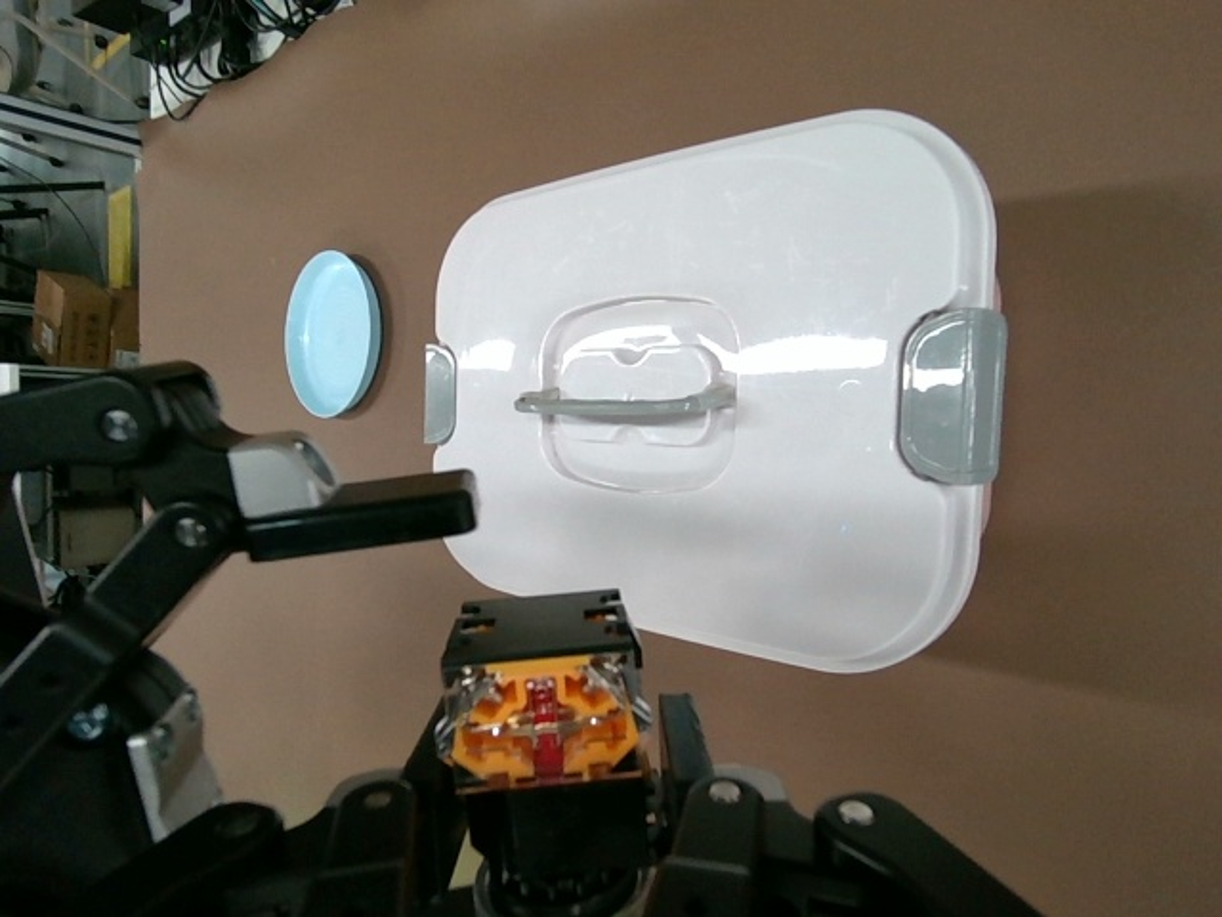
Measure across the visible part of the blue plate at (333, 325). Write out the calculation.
Real size ≈ 18.0 cm
Endpoints: (333, 251), (333, 415)
Size in pixels = 415 - 251 = 164 px
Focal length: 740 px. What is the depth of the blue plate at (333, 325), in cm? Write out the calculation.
Depth = focal length × real size / size in pixels = 740 × 18.0 / 164 = 81.2 cm
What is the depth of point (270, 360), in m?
0.940
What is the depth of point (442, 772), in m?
0.128
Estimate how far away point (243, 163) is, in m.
0.977
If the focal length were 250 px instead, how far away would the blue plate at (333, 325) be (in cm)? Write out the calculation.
Depth = focal length × real size / size in pixels = 250 × 18.0 / 164 = 27.4 cm
